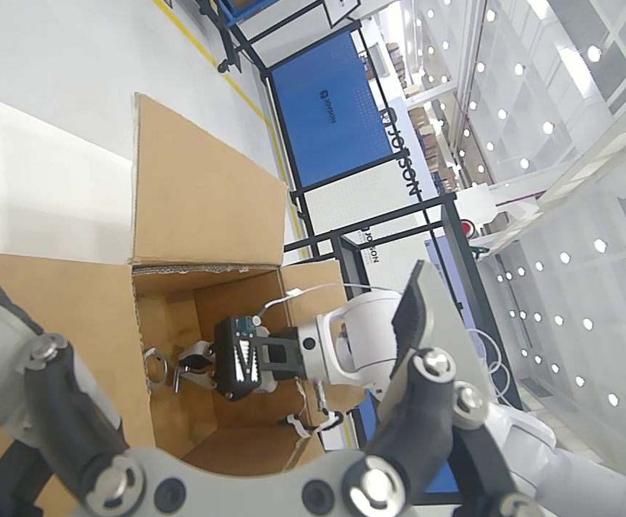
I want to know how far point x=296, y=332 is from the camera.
40.9 cm
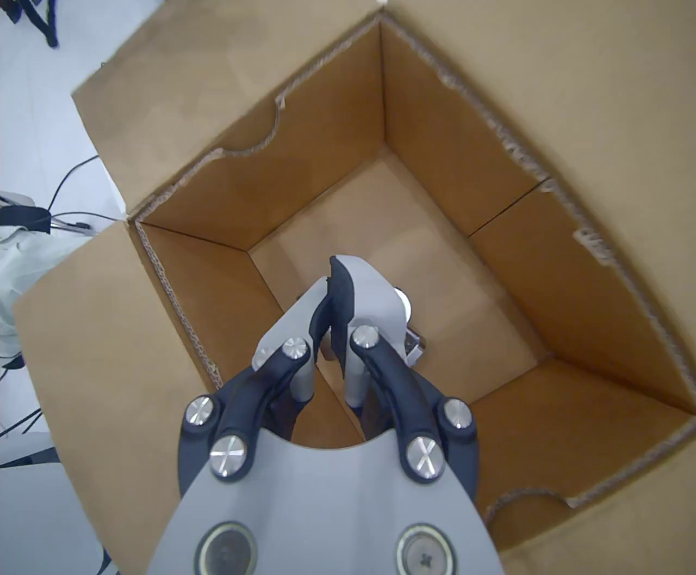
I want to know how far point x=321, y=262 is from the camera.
31.3 cm
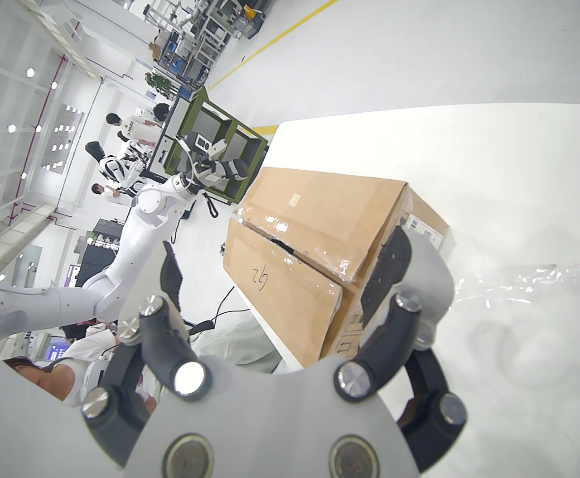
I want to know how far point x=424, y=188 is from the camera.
34.6 cm
